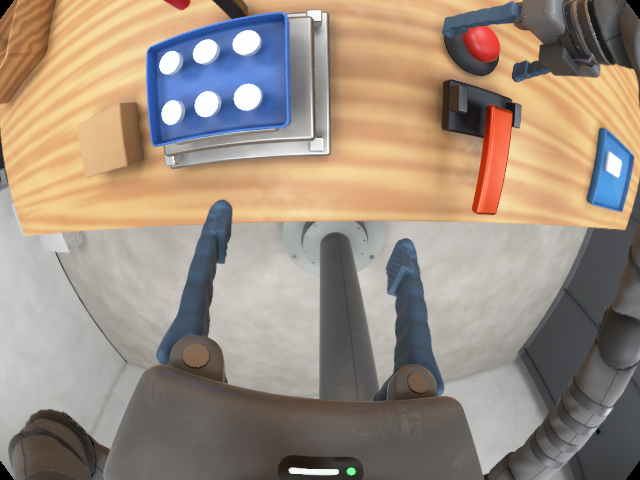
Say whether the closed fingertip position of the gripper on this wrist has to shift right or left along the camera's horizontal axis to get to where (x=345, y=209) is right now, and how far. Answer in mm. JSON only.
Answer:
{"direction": "right", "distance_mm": 46}

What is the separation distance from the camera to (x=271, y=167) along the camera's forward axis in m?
0.340

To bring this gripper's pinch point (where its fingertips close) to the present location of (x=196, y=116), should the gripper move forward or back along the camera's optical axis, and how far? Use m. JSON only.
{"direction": "forward", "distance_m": 0.042}

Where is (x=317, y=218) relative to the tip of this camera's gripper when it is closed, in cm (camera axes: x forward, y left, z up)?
(20.5, -0.1, 3.3)

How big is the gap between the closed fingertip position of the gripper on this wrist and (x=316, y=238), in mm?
928

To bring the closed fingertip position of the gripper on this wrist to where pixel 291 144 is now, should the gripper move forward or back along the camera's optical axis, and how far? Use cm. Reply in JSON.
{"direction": "forward", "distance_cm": 12.7}

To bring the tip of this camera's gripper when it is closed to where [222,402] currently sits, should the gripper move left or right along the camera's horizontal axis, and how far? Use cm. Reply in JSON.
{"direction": "left", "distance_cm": 1.8}

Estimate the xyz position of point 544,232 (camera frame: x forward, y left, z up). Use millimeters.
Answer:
(1233, -1757, 59)

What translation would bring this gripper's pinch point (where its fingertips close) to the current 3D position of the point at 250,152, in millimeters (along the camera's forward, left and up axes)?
(131, 94, 122)

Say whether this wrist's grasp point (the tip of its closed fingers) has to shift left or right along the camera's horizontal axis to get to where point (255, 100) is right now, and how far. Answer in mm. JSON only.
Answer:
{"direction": "left", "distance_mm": 57}

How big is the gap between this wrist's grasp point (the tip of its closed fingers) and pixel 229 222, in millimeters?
63

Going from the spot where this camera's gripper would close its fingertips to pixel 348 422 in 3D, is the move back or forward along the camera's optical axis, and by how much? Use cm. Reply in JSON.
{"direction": "back", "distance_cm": 13.1}

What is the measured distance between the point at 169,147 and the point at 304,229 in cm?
87.9

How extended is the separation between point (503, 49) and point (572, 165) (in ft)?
1.096

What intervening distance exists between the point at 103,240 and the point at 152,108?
1.846 m

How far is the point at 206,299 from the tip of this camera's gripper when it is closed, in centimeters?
10.2

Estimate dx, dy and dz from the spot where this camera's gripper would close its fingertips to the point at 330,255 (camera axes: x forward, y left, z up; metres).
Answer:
(0.750, -0.046, -0.064)

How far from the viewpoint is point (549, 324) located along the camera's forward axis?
64.63 inches

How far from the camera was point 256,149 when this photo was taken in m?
0.306

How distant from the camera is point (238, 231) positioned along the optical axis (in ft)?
4.080
